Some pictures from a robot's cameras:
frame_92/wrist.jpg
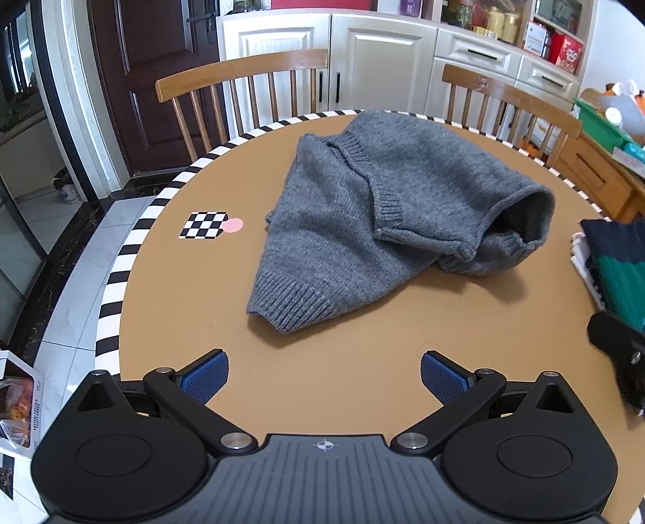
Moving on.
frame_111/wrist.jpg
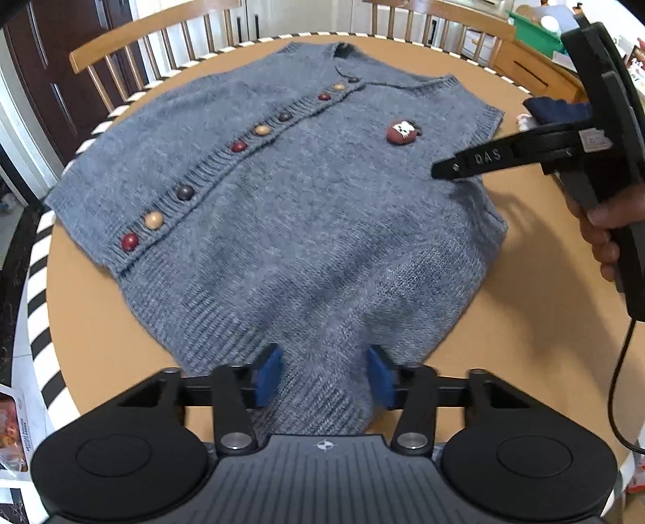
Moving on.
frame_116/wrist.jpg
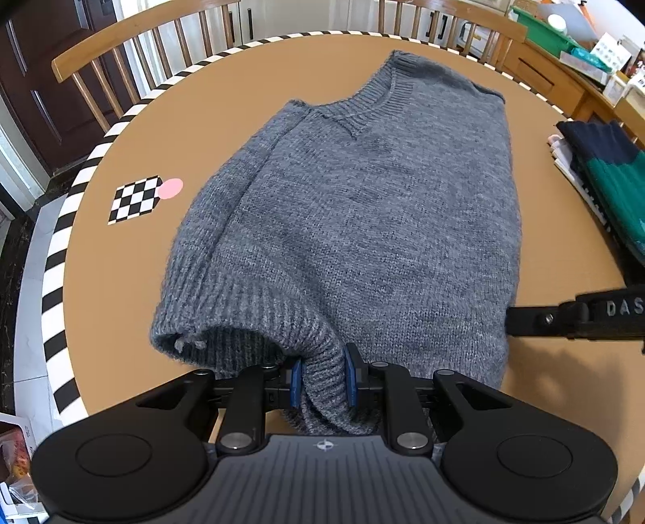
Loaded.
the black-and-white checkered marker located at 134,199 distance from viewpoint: 0.218 metres
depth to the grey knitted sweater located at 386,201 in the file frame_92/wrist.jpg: 0.322 metres
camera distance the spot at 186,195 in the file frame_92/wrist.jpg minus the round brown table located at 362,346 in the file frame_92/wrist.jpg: 0.128 metres
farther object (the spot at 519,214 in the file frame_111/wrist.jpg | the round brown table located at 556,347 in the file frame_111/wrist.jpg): The spot at 519,214 in the file frame_111/wrist.jpg
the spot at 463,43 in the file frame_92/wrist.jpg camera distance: 0.855 metres
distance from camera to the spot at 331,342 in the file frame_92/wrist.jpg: 0.282 metres
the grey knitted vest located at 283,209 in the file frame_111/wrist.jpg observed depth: 0.206 metres
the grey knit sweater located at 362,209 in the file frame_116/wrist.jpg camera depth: 0.183 metres
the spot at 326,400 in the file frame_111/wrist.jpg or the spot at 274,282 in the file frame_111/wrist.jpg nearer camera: The spot at 326,400 in the file frame_111/wrist.jpg
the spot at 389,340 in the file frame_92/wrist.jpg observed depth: 0.286 metres
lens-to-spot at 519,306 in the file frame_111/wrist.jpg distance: 0.189 metres
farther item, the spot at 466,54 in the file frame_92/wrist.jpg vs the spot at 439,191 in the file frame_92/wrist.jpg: The spot at 466,54 in the file frame_92/wrist.jpg
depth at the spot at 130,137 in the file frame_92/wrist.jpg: 1.493 metres
